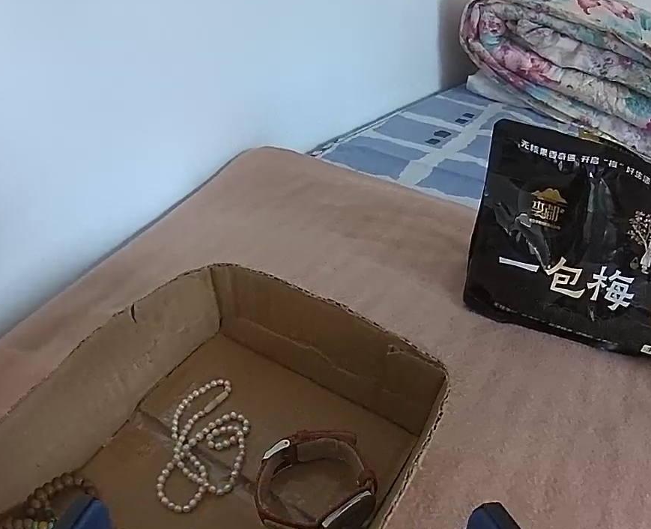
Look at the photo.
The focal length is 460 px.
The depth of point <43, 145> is 326 mm.
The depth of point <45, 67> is 302 mm.
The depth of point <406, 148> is 660 mm.
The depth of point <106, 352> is 235 mm.
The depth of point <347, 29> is 639 mm.
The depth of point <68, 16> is 301 mm.
